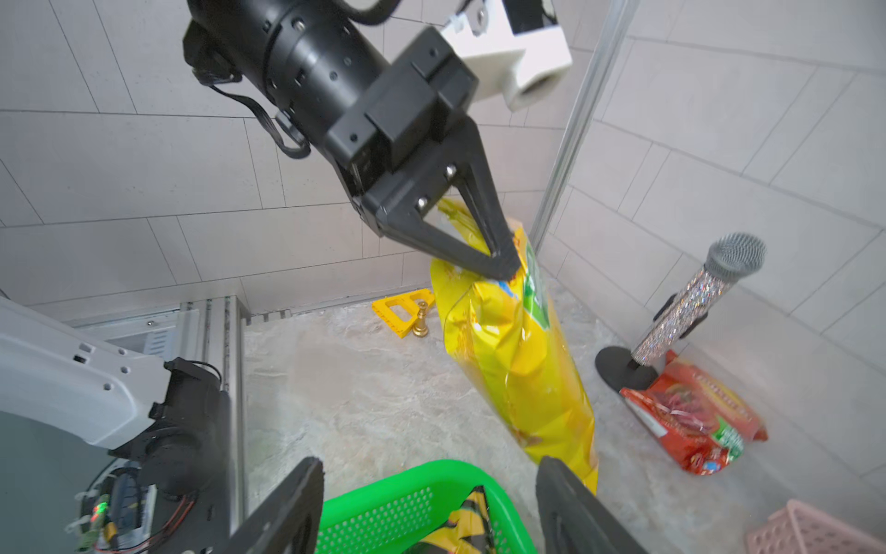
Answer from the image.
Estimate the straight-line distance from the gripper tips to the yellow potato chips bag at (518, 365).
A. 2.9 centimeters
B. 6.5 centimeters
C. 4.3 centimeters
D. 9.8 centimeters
D

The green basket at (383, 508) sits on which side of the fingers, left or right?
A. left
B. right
A

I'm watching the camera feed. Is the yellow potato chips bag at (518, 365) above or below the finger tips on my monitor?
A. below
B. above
B

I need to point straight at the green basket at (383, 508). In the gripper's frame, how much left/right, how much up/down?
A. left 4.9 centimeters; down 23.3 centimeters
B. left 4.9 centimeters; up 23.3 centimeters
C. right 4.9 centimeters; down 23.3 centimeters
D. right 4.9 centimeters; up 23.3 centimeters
A

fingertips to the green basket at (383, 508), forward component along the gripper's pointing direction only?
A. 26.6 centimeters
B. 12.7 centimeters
B

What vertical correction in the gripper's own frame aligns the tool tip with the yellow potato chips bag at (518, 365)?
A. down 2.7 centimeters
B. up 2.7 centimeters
A

